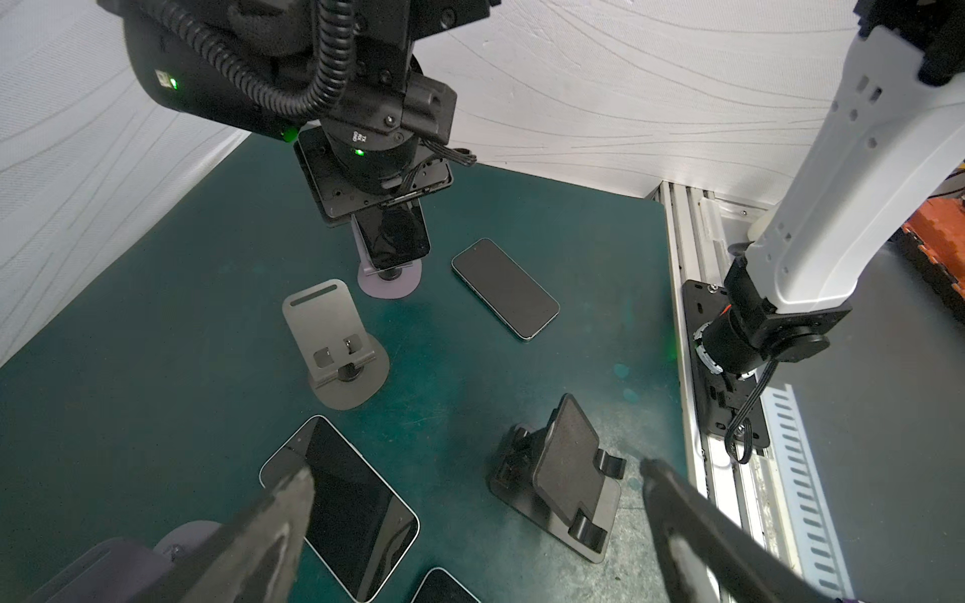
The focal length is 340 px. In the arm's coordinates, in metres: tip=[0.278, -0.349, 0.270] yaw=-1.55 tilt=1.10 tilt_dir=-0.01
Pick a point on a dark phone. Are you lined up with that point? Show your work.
Dark phone: pixel (437, 579)
Going straight down, the gripper lands at: (459, 530)
Offset right in the image ≈ -0.018 m
Offset up in the image ≈ -0.032 m
Image right, in the arm's axes = (cos(yaw), sin(yaw)) = (cos(-1.55), sin(-1.55)) = (0.021, -1.000)
Image up, in the arm's axes = (-sin(yaw), cos(yaw)) = (1.000, 0.021)
Move = offset right × image right + offset up × image up = -0.018 × (0.021, -1.000) + (-0.032) × (1.000, 0.021) = (-0.032, 0.017) m
Goal = tip + move = (0.278, -0.349) + (-0.032, 0.017) = (0.246, -0.332) m
Length of the move = √((-0.032)² + 0.017²) = 0.036 m
Lined up (within 0.02 m)? 0.036 ≥ 0.02, so no
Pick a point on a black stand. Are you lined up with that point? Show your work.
Black stand: pixel (554, 478)
Going straight down, the gripper lands at: (459, 530)
Offset right in the image ≈ 0.064 m
Offset up in the image ≈ 0.024 m
Image right, in the arm's axes = (cos(yaw), sin(yaw)) = (cos(-1.55), sin(-1.55)) = (0.021, -1.000)
Image up, in the arm's axes = (-sin(yaw), cos(yaw)) = (1.000, 0.021)
Move = offset right × image right + offset up × image up = 0.064 × (0.021, -1.000) + 0.024 × (1.000, 0.021) = (0.025, -0.063) m
Goal = tip + move = (0.278, -0.349) + (0.025, -0.063) = (0.303, -0.412) m
Length of the move = √(0.025² + (-0.063)²) = 0.068 m
Lined up (within 0.02 m)? 0.068 ≥ 0.02, so no
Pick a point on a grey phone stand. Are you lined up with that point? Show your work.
Grey phone stand: pixel (347, 359)
Going straight down, the gripper lands at: (459, 530)
Offset right in the image ≈ -0.111 m
Offset up in the image ≈ 0.125 m
Image right, in the arm's axes = (cos(yaw), sin(yaw)) = (cos(-1.55), sin(-1.55)) = (0.021, -1.000)
Image up, in the arm's axes = (-sin(yaw), cos(yaw)) = (1.000, 0.021)
Move = offset right × image right + offset up × image up = -0.111 × (0.021, -1.000) + 0.125 × (1.000, 0.021) = (0.123, 0.114) m
Goal = tip + move = (0.278, -0.349) + (0.123, 0.114) = (0.401, -0.235) m
Length of the move = √(0.123² + 0.114²) = 0.168 m
Lined up (within 0.02 m)? 0.168 ≥ 0.02, so no
